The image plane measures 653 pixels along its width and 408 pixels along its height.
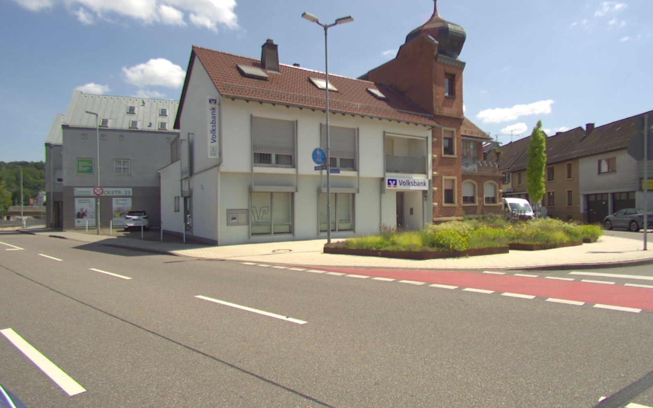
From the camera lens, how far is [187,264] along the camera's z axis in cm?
1261

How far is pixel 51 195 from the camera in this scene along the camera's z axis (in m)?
42.5

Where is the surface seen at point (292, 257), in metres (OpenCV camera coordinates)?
(-1.11, 1.72, 13.44)

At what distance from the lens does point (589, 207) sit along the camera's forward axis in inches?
1522

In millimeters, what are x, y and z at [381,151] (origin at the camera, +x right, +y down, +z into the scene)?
(2864, -2640, 21053)

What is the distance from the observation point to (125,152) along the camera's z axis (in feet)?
116

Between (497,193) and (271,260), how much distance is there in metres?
20.7

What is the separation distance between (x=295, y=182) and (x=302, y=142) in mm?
1786

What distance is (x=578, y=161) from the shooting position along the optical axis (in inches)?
1559

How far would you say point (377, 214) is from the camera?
21.3m

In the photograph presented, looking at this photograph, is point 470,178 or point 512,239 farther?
point 470,178

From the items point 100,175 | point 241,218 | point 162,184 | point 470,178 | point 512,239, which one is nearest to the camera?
point 512,239

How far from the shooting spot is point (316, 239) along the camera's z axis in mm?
19336

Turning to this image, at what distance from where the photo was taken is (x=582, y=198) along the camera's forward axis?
128 feet

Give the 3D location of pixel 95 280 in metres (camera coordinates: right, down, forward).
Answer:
(-5.42, 1.75, 9.65)

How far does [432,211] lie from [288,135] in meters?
9.61

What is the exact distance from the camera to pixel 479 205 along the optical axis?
27.1 metres

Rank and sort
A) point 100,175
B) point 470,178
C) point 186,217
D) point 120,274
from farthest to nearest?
point 100,175, point 470,178, point 186,217, point 120,274

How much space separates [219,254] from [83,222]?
82.6 feet

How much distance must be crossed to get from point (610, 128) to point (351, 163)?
108 feet

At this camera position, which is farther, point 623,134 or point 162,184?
point 623,134

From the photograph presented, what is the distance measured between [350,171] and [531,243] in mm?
9406

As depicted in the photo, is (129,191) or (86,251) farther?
(129,191)
